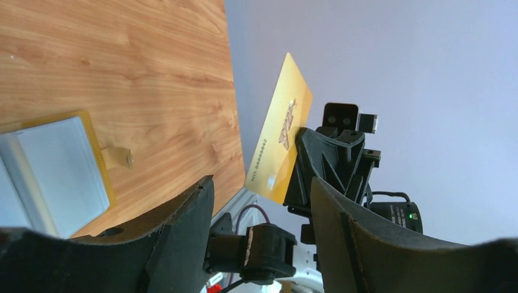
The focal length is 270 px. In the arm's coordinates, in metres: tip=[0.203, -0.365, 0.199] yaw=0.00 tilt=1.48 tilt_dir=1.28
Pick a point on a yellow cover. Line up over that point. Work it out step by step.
Yellow cover: at (267, 181)
Going straight down, the gripper lands at: (257, 180)
Offset right in the picture ≈ 0.009 m
Offset up in the picture ≈ 0.001 m
Picture right, in the arm's axes = (cos(yaw), sin(yaw)) = (cos(0.00), sin(0.00)) = (1.000, 0.000)
Picture up, in the arm's axes = (-sin(yaw), cos(yaw)) = (0.000, 1.000)
Move = offset right · picture right + offset up · picture up = 0.009 · (1.000, 0.000) + 0.001 · (0.000, 1.000) = (0.009, 0.001) m
Goal = tip + move = (0.203, -0.365) + (0.009, 0.001) = (0.212, -0.364) m
Distance to move = √(0.009² + 0.001²) = 0.009 m
Lined up before moving (within 0.02 m)? 0.009 < 0.02, so yes
